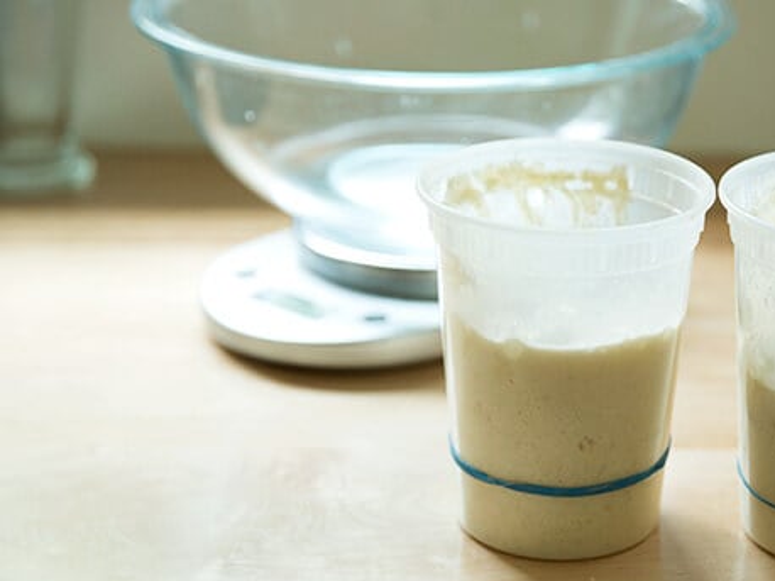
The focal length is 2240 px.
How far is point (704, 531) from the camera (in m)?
0.936
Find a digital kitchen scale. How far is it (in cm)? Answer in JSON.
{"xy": [310, 312], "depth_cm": 108.8}
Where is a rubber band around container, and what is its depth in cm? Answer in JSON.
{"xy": [555, 486], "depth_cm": 89.5}
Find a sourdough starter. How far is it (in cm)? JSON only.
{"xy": [560, 437], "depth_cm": 88.6}
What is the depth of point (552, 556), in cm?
90.9
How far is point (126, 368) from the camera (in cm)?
106.6
